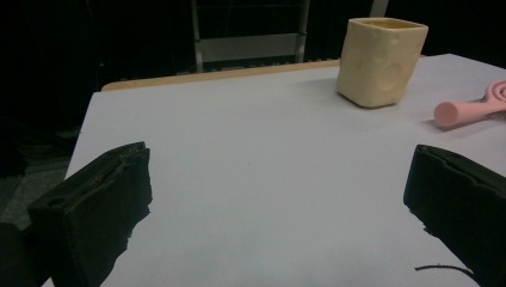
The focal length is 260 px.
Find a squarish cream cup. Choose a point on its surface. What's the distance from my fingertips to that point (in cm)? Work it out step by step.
Where the fingertips would meet: at (276, 158), depth ~ 11.2 cm
Squarish cream cup: at (381, 60), depth ~ 33.4 cm
Forward = object depth - fingertip depth = 33.4 - 11.2 = 22.2 cm
Right of the fingertips ~ 15.7 cm
Down from the fingertips ~ -11.4 cm
Distance = sqrt(forward**2 + right**2 + down**2) = sqrt(22.2**2 + 15.7**2 + (-11.4)**2) = 29.5 cm
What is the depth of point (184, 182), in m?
0.243
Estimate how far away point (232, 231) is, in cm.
19.9
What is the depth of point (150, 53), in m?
1.602
